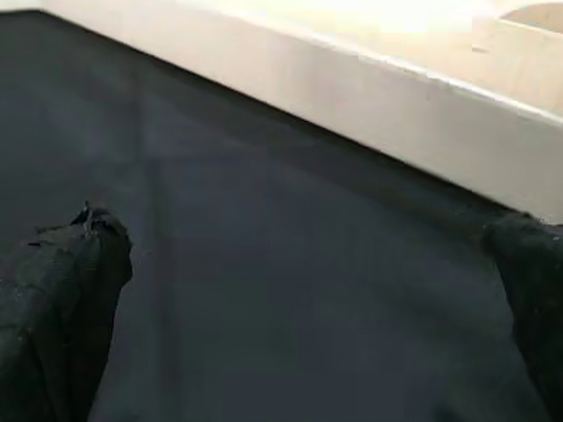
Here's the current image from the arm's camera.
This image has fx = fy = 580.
The surface at <114, 230> is how far from the camera? Roughly 97 mm.
Note to self: check how much farther the surface at <256, 157> is from the camera than the surface at <313, 405>. Roughly 69 mm.
Does the surface at <467, 175> fall at a range of less than 300 mm from the camera? Yes.
For this image, determine the depth of the surface at <398, 307>. Roughly 163 mm.
From this vantage point, how far off is the surface at <49, 259>? Roughly 78 mm.
